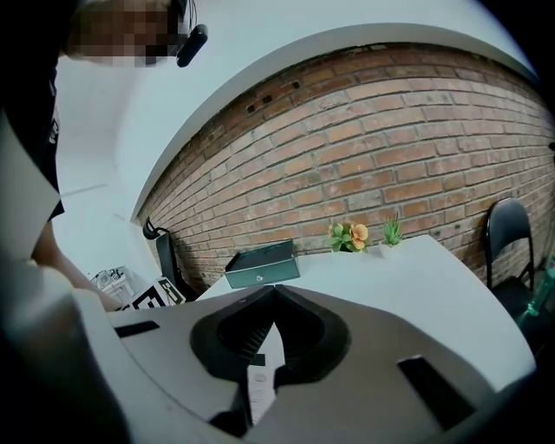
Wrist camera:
Which has more distance from the camera: the point at (321,284) or the point at (221,142)? Answer: the point at (221,142)
Could you tell me how far apart the point at (362,173) and the point at (344,171) really are? A rough figure will do. Answer: 6 centimeters
Between the point at (362,173) and the point at (192,283), which is further from where the shot was taken? Answer: the point at (192,283)
is the point at (259,114) closer than 30 centimeters to the camera Answer: no
Please tell me the depth of the point at (344,171) as seen from the camera. A rough figure will do. Answer: 39 centimeters
camera to the point at (283,217) distance pls
A rough figure will do. Answer: 52 centimeters
